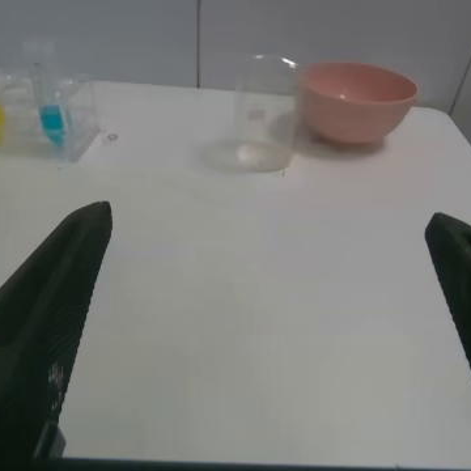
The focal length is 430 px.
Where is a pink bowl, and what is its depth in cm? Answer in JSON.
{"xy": [342, 111], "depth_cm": 47.8}
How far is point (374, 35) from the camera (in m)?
0.60
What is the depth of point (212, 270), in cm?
35.6
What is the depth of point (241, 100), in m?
0.49
